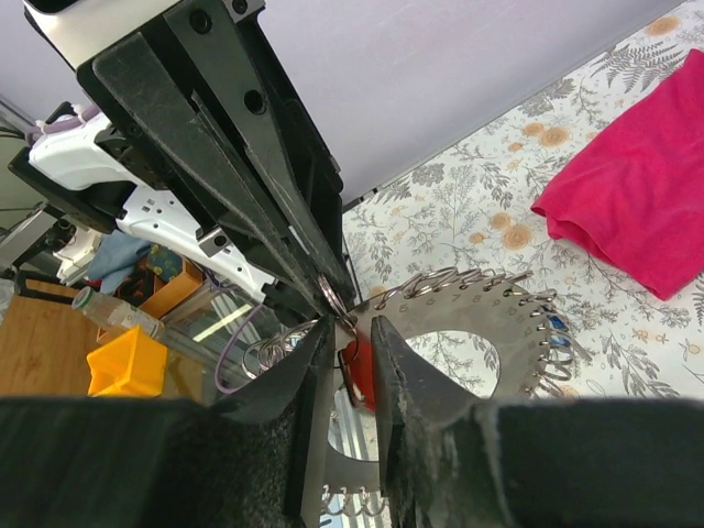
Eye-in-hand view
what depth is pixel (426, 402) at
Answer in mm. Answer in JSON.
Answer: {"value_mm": 75}
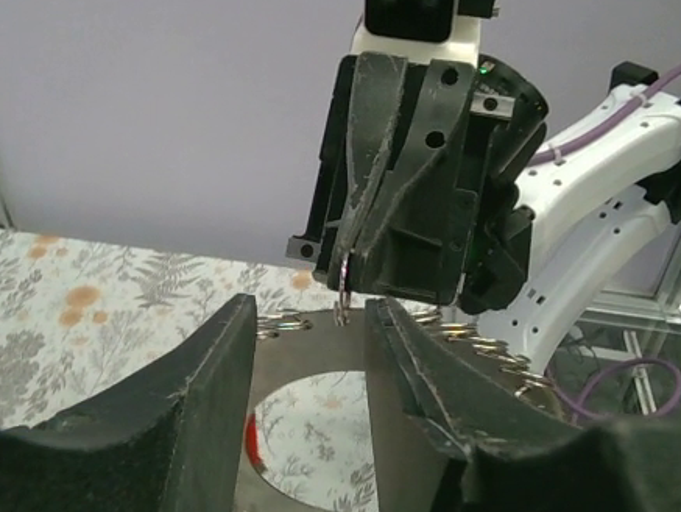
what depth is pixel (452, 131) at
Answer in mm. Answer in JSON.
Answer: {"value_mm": 236}
